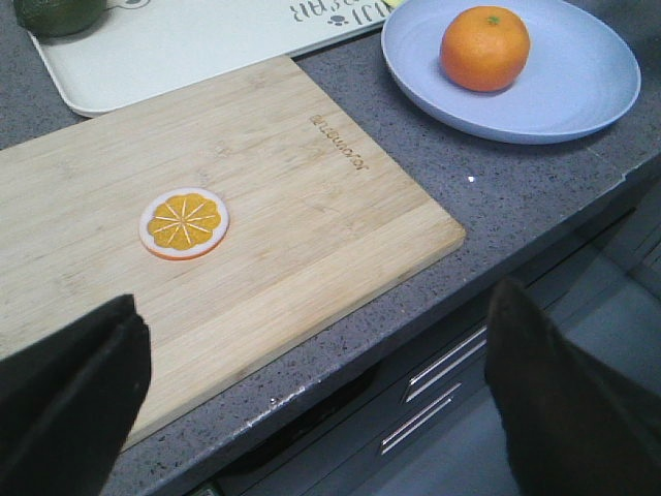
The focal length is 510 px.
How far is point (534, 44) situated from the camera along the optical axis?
49.6cm

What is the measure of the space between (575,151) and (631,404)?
0.385 meters

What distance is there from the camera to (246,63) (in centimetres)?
46.7

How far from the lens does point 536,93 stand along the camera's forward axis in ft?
1.478

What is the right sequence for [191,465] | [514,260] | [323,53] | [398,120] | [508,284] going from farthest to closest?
[323,53] → [398,120] → [514,260] → [191,465] → [508,284]

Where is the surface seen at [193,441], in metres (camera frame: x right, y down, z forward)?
(-0.072, 0.113, 0.265)

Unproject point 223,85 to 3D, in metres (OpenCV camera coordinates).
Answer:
(-0.091, -0.118, 0.428)

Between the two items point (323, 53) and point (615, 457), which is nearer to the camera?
point (615, 457)

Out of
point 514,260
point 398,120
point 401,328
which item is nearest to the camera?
point 401,328

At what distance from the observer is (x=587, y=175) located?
1.294 ft

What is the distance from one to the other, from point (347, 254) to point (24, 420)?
0.880 ft

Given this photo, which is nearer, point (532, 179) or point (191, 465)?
point (191, 465)

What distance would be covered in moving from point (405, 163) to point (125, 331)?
0.329m

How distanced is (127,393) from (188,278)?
0.743 ft

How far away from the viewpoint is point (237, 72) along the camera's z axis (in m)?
0.439

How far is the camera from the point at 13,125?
40.7 centimetres

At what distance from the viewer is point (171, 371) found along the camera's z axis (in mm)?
277

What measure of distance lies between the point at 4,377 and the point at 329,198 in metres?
0.294

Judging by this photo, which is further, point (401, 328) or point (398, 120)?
point (398, 120)

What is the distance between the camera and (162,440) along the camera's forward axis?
0.868 feet

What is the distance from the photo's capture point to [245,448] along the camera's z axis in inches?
11.27

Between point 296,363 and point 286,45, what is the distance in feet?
1.041

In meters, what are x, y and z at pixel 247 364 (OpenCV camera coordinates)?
(-0.047, 0.077, 0.282)
